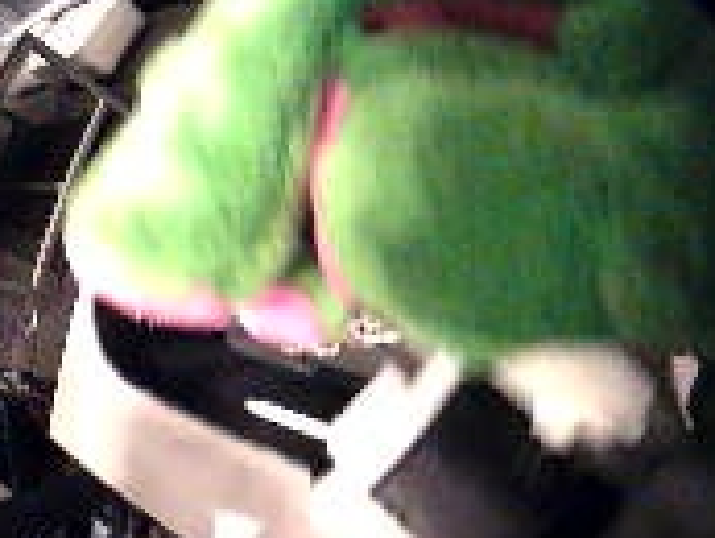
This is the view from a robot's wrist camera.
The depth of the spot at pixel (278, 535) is 21.3 centimetres.
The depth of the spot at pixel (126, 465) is 22.6 centimetres.
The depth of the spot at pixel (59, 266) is 101.5 centimetres.
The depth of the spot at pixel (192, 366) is 17.2 centimetres.
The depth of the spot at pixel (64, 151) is 112.4 centimetres.
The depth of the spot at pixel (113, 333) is 13.4 centimetres.
